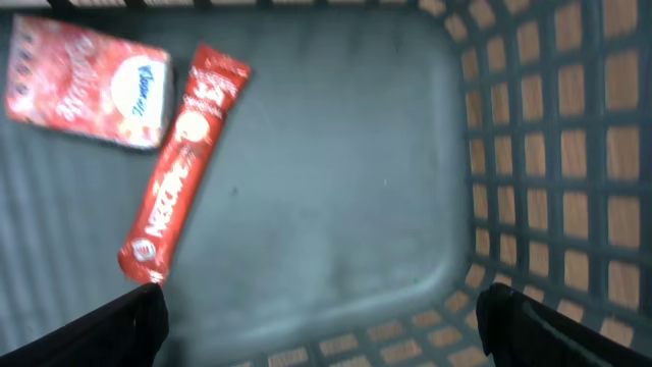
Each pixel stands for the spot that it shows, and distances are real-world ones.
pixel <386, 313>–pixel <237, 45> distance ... 22 cm
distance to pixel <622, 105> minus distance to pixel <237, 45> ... -6 cm
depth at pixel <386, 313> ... 25 cm
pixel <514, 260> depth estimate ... 23 cm
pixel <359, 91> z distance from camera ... 24 cm
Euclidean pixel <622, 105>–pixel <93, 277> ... 31 cm
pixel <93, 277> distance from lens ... 21 cm
